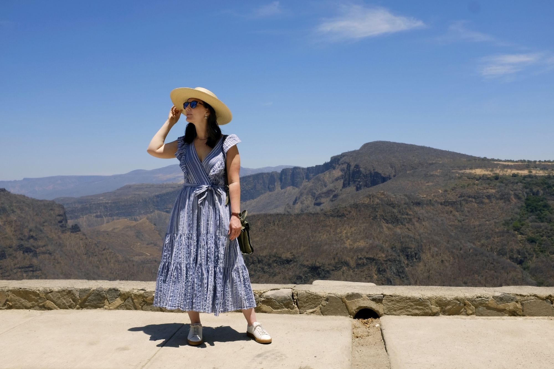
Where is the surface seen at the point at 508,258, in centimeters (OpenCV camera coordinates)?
(1628, 518, 3431)

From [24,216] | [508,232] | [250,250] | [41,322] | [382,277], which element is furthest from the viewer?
[24,216]

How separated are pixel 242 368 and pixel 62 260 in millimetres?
46261

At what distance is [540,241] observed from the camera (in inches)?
1423

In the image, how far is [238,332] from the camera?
12.1 ft

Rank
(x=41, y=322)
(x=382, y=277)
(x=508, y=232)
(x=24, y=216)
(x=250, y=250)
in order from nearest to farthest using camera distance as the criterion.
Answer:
(x=250, y=250), (x=41, y=322), (x=382, y=277), (x=508, y=232), (x=24, y=216)

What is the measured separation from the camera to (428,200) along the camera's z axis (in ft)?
138

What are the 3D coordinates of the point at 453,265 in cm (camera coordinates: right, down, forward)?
(1151, 525, 3175)

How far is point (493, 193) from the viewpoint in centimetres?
4200

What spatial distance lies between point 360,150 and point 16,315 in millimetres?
76347

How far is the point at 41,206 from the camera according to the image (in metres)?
53.6

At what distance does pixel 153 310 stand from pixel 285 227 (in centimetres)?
3274

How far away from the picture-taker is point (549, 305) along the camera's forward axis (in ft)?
12.9

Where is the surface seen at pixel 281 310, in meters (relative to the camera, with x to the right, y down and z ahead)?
(0.03, 1.08, 4.18)

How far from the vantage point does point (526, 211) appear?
1549 inches

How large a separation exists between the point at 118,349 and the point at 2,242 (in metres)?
46.9

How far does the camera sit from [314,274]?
3061 centimetres

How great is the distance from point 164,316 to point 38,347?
3.39 feet

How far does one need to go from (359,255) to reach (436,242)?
24.5 feet

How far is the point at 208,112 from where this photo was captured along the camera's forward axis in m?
3.48

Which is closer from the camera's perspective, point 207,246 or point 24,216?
point 207,246

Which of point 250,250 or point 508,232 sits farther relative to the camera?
point 508,232
